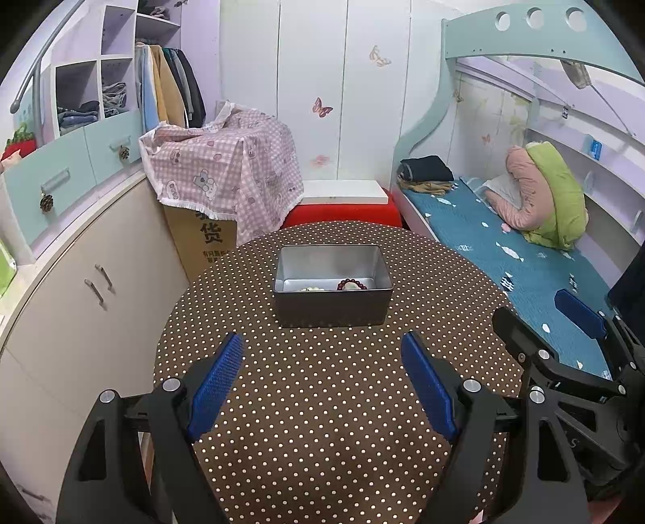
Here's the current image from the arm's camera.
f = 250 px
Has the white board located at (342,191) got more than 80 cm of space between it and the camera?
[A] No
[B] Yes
[B]
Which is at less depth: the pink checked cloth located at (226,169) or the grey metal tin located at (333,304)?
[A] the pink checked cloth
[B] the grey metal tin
[B]
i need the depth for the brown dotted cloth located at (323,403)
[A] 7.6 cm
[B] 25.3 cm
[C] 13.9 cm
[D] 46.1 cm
[B]
